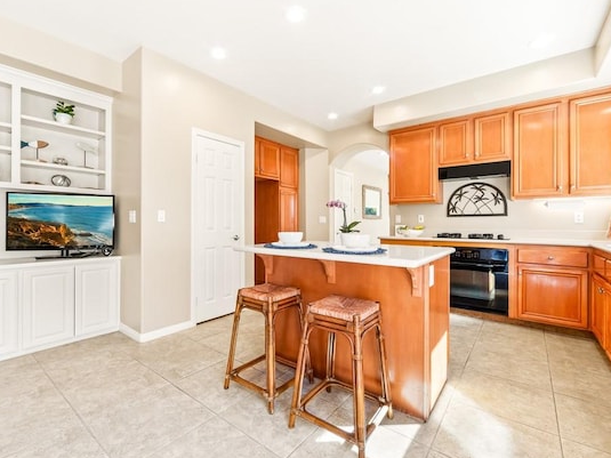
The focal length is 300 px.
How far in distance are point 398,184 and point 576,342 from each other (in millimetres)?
2569

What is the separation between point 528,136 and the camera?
355 centimetres

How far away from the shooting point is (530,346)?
2828mm

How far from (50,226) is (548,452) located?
3.97 metres

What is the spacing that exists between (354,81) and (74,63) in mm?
2923

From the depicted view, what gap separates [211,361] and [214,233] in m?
1.53

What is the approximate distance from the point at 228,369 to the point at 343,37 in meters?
2.93

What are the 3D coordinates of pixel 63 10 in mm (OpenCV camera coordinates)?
(-1956, -1758, 2322)

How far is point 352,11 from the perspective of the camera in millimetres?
2433

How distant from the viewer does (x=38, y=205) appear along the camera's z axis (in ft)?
8.76

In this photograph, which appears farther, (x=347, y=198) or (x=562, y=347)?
(x=347, y=198)

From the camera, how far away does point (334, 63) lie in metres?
3.21

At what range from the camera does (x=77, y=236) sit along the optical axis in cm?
286

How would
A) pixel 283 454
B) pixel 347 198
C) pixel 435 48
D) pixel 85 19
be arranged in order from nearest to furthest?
pixel 283 454 → pixel 85 19 → pixel 435 48 → pixel 347 198

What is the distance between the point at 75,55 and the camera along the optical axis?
2.77 m

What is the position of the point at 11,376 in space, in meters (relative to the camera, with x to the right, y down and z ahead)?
(-2.18, 1.09, 2.11)

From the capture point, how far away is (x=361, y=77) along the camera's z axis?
3.51 m

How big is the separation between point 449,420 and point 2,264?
3.51 metres

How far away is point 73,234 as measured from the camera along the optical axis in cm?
284

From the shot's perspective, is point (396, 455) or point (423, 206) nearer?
point (396, 455)

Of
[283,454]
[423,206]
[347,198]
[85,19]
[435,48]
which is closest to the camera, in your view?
[283,454]

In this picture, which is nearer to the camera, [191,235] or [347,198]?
[191,235]

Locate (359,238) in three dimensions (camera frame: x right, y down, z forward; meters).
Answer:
(0.32, 0.06, 1.82)
